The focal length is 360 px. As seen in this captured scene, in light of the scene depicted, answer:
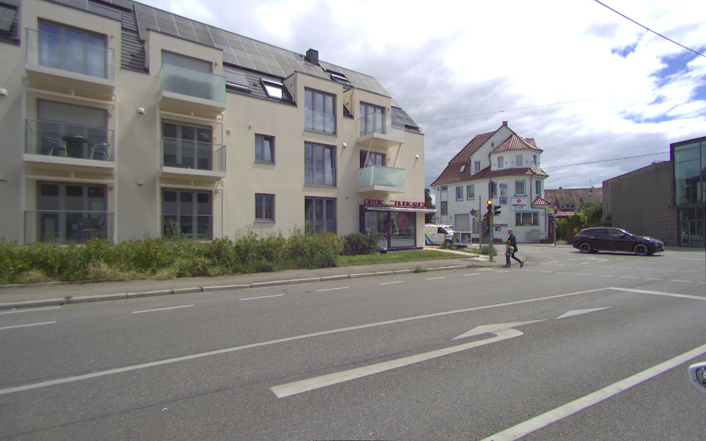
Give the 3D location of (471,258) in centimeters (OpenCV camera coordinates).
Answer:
(576, 170, 1798)

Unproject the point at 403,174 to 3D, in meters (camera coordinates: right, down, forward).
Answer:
(3.02, -2.99, 23.00)

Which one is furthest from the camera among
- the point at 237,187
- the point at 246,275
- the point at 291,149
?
the point at 291,149

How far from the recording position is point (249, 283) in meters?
10.1

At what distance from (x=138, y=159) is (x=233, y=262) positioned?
628 cm

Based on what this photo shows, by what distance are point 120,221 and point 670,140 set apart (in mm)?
45538

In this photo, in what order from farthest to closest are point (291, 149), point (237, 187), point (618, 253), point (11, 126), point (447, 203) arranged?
1. point (447, 203)
2. point (618, 253)
3. point (291, 149)
4. point (237, 187)
5. point (11, 126)

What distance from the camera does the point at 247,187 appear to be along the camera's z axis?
1695cm

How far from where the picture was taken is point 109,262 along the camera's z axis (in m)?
10.2

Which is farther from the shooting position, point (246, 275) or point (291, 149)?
point (291, 149)

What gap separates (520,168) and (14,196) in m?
41.5

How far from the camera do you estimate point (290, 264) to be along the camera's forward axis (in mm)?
13136

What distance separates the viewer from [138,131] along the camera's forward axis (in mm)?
14336

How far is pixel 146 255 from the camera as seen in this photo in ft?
35.2

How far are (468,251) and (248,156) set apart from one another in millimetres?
13596

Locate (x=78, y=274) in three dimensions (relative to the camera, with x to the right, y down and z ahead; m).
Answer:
(-7.34, 1.31, 9.57)

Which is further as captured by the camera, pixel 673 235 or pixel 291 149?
pixel 673 235

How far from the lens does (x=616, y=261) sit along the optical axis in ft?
57.2

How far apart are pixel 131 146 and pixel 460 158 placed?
40621 mm

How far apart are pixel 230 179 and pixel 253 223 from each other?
2206 mm

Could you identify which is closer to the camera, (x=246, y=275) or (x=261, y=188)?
(x=246, y=275)

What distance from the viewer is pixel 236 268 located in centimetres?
1194

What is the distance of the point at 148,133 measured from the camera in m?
14.5
